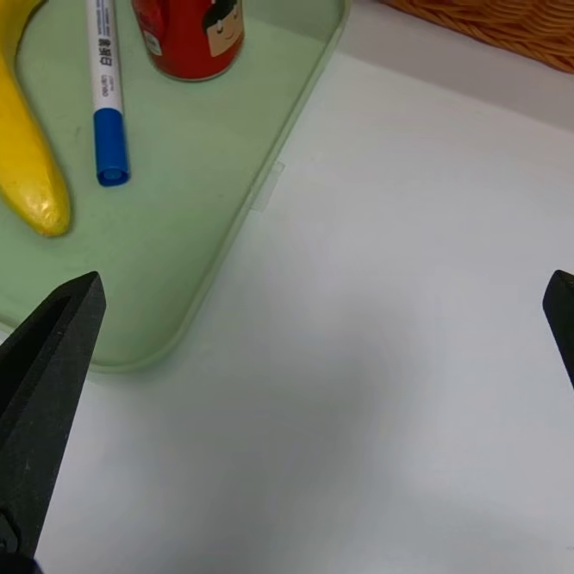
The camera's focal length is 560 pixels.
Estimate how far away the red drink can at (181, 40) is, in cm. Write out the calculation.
Actual size ~ 5.3 cm
Opposite edges: (144, 40), (243, 40)
Size in pixels = 243 - 144 = 99 px
Distance = focal length * actual size / size in pixels = 560 * 5.3 / 99 = 30.0 cm
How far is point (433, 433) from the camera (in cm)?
24.9
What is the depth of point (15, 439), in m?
0.08
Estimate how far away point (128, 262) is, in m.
0.28
